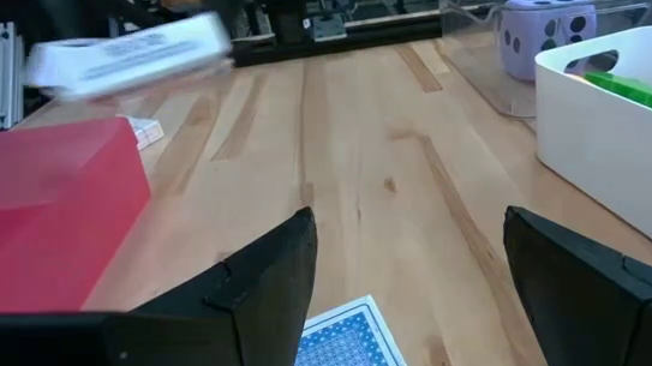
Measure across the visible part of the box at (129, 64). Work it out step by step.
Actual size ≈ 2.2 cm
Edges: (124, 36), (133, 88)
Size in the image = √((133 − 124)² + (88 − 36)²) = 53 px
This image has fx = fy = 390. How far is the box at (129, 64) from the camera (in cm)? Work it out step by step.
Distance = focal length × actual size ÷ size in the image = 390 × 2.2 ÷ 53 = 16.2 cm
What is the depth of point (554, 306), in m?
0.08
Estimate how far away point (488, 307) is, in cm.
21.1
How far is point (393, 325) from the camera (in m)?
0.21
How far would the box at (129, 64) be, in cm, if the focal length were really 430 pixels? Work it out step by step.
Distance = focal length × actual size ÷ size in the image = 430 × 2.2 ÷ 53 = 17.8 cm
